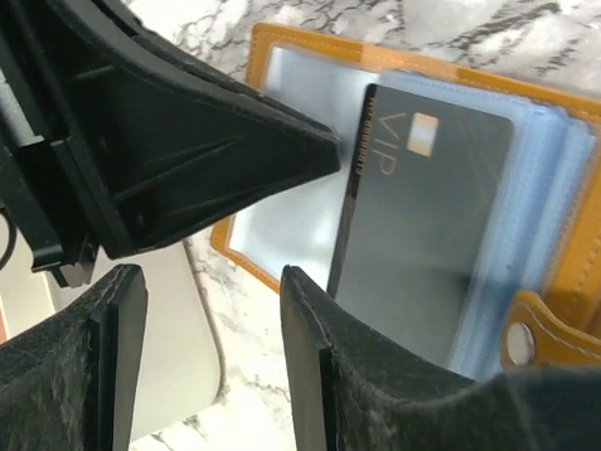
how far forward along the gripper's pointing direction is the black card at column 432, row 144 relative to the finger tips Around 3.0 cm forward.
How much left-right adjustment before the fingers are lined up with the black card? Estimate: 6.2 cm right.
